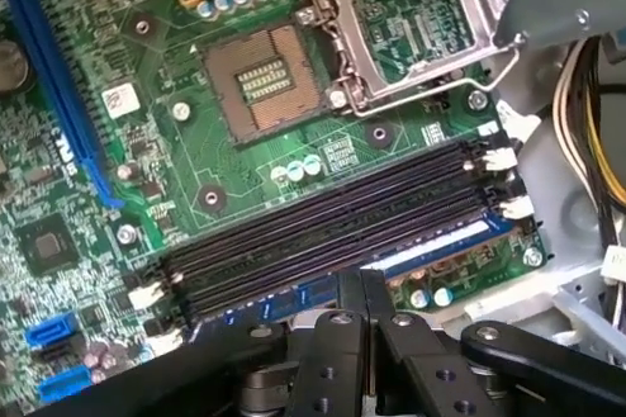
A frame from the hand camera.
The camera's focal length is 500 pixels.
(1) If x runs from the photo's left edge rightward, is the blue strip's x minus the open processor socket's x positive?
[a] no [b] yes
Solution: [b]
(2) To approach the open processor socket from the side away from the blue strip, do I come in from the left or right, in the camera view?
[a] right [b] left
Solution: [b]
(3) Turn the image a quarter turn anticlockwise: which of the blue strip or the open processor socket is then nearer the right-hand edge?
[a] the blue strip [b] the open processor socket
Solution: [a]
